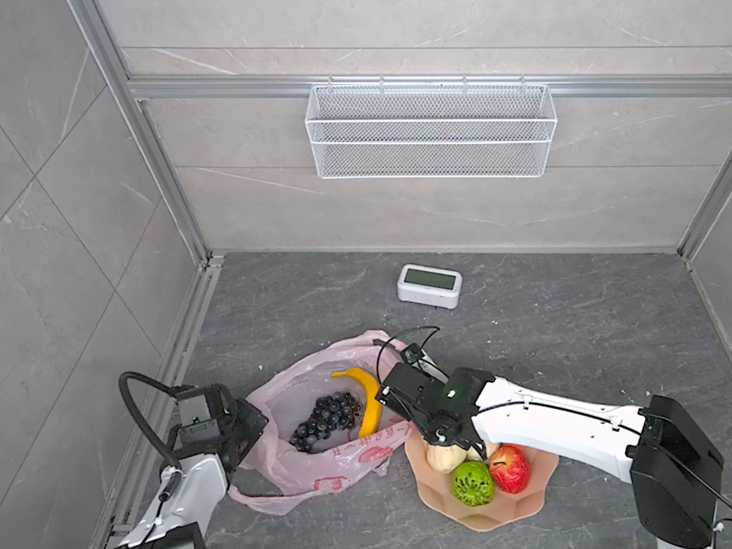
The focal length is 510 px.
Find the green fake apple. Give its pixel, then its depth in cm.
(474, 484), 80.7 cm
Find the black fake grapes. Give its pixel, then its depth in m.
(333, 413), 0.906 m
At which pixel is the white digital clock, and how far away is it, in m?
(417, 284), 1.108 m
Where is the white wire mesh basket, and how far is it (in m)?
(384, 136), 1.026 m
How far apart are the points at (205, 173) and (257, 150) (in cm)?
14.0
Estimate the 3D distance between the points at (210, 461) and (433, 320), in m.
0.585
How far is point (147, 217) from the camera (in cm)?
105.6
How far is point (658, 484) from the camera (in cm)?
45.0
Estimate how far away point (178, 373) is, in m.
1.045
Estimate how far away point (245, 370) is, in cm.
102.1
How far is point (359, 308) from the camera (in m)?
1.120
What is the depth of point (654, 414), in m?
0.495
